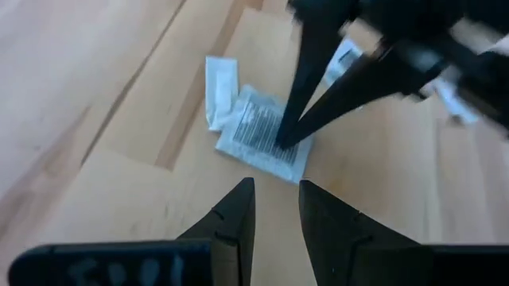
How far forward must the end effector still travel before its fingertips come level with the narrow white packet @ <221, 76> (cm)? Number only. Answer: 8.7
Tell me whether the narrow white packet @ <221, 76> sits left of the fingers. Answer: Yes
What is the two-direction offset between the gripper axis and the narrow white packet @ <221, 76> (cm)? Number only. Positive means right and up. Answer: -3.5, 3.9
